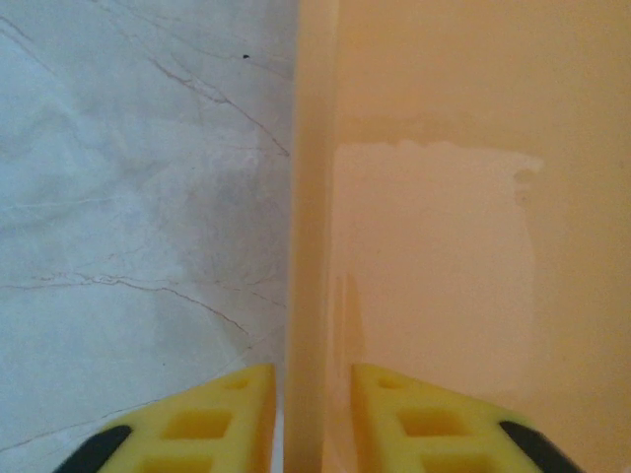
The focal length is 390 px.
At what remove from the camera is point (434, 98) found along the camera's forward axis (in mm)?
122

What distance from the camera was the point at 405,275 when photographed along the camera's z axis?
0.124 meters

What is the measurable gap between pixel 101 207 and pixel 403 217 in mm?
91

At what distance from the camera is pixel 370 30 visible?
4.62 inches

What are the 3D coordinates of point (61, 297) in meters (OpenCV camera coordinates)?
(-0.072, 0.017, 0.111)

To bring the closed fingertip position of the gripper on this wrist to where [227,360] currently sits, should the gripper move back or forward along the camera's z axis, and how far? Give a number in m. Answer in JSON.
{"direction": "forward", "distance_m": 0.028}

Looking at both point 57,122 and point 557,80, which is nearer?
point 57,122

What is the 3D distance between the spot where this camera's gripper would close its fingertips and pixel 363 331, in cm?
3.5

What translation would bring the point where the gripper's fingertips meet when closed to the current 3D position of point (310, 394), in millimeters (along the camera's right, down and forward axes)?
(-1, -9, -27)

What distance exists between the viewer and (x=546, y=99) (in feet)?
0.420

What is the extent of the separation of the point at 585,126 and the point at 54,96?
168mm

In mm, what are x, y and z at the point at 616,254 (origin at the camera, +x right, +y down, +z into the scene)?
(110, 6, 138)

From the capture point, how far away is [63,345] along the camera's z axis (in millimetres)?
112

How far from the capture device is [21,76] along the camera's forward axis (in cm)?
10.5

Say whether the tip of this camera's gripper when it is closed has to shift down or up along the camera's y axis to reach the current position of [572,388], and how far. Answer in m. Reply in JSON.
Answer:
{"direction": "down", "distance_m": 0.019}

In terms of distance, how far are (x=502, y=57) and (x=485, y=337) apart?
0.303 feet

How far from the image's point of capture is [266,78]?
0.116 m

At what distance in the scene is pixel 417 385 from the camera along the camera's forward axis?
0.250 feet

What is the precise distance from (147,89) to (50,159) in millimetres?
33

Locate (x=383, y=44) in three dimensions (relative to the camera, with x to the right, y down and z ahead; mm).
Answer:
(22, -59, 118)

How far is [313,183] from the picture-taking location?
0.217 feet

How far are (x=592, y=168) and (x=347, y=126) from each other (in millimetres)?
89
